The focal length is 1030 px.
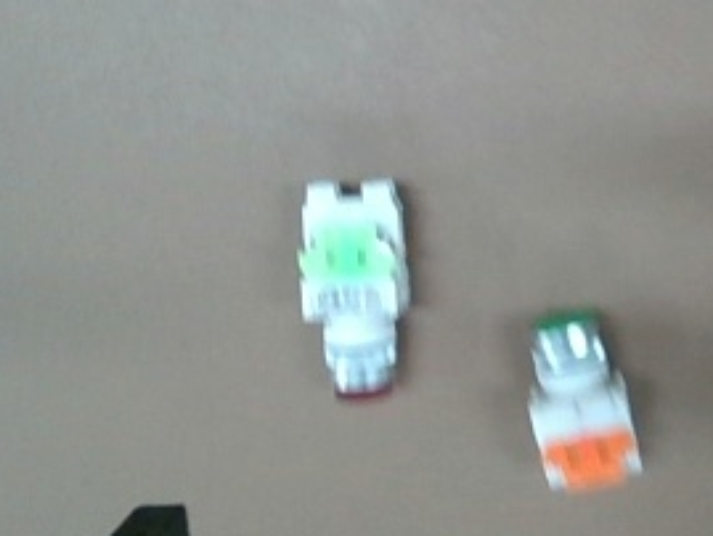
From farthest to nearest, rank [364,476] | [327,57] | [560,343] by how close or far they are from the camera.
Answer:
[364,476]
[327,57]
[560,343]

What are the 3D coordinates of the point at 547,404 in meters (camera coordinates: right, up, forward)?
(0.073, -0.052, 0.390)

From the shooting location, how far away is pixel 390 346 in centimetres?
41.0

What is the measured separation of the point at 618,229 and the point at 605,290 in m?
0.03

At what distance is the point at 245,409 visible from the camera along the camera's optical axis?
17.66 inches

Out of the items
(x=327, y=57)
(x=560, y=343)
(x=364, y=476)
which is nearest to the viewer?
(x=560, y=343)

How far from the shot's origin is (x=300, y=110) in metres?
0.42

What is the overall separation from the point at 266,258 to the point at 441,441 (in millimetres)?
104

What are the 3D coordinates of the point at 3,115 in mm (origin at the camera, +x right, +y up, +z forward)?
(-142, 63, 449)

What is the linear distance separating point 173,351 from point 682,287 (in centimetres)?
21.1

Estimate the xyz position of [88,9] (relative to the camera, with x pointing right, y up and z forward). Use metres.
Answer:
(-0.106, 0.105, 0.433)

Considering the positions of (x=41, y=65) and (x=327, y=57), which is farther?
(x=41, y=65)

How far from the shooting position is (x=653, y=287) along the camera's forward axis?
400 mm

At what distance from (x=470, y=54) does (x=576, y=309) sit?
110 millimetres

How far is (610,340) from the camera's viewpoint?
40.7cm

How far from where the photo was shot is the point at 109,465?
18.37 inches

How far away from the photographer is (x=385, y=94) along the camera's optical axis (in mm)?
411

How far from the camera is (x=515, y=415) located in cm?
42.2

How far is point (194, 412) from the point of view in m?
0.45

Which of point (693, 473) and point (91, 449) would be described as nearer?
point (693, 473)

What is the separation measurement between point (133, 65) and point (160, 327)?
0.11 meters

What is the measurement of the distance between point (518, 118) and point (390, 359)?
10.7cm
